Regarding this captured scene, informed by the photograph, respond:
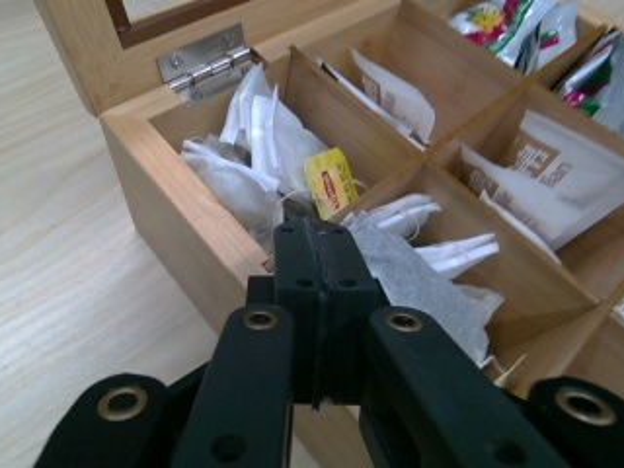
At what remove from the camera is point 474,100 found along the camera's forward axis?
202mm

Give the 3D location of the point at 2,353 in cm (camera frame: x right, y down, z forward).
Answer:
(-12.7, 4.9, 16.2)

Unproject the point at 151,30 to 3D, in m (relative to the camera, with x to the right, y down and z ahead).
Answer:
(-0.056, -0.070, 0.141)

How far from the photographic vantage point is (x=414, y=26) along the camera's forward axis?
205 millimetres

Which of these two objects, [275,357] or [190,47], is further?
[190,47]

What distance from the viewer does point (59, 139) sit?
222 mm

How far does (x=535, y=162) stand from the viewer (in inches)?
7.26

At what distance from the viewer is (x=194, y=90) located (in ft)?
0.51

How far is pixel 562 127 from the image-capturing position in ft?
0.57

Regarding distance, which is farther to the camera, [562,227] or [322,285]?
[562,227]

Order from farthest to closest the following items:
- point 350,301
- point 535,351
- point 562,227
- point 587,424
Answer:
point 562,227, point 535,351, point 350,301, point 587,424

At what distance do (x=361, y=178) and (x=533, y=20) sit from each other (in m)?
0.13

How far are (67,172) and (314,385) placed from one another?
19.2 cm

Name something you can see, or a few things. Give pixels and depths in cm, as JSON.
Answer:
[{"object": "tea bags", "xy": [406, 268], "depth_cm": 11.3}]

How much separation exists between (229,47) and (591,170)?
0.15 m

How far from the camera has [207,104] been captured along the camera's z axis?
0.15 m

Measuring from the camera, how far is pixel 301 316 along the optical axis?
0.08m

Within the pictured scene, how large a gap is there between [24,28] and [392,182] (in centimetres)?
27.6
